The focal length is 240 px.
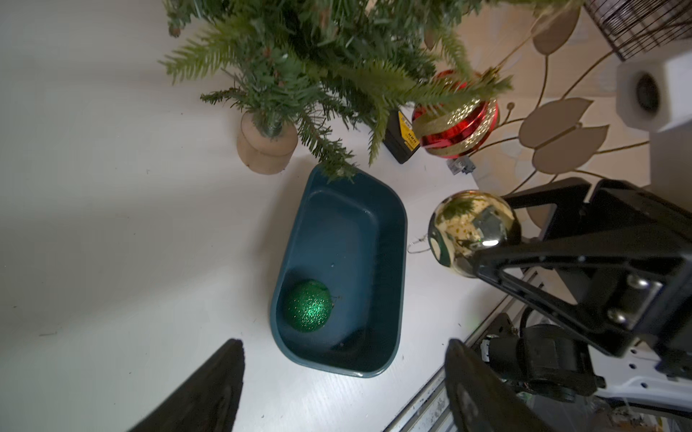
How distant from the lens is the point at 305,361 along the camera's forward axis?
0.799 feet

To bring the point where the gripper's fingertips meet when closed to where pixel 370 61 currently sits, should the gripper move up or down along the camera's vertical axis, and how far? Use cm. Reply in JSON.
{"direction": "up", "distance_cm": 15.1}

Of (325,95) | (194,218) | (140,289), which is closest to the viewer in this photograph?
(325,95)

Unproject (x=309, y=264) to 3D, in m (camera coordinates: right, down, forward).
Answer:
(-0.051, 0.064, 0.338)

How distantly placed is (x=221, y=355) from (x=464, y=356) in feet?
0.269

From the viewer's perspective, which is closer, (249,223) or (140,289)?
(140,289)

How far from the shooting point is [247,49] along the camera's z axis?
0.145 m

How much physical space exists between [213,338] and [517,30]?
80.1cm

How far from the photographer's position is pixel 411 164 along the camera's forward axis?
0.526 metres

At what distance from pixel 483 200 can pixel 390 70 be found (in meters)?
0.107

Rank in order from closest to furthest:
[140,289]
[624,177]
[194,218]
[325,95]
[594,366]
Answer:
1. [325,95]
2. [140,289]
3. [194,218]
4. [594,366]
5. [624,177]

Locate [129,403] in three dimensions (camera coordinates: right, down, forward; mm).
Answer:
(-194, 158, 216)

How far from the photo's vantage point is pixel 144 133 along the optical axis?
29.6 cm

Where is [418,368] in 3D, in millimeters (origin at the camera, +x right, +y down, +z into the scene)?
(111, 218, 366)

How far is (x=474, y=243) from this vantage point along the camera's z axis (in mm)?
162

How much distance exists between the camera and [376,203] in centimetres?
39.9

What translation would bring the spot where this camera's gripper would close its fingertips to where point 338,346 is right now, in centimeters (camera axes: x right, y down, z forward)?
(-0.9, 11.2, 22.3)

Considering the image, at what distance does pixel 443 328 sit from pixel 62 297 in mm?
483

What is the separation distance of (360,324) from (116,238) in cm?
30.2

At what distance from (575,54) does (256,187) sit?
66.7 cm

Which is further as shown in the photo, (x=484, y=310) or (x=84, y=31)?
(x=484, y=310)

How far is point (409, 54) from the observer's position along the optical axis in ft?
0.552

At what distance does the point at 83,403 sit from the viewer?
0.204 meters

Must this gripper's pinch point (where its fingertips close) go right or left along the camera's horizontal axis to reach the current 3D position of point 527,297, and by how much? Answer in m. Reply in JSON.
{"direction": "right", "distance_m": 0.113}

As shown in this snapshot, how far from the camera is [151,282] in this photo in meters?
0.252

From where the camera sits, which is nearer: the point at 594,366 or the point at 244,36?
the point at 244,36

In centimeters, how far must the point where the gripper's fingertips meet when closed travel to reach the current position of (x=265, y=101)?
15.5
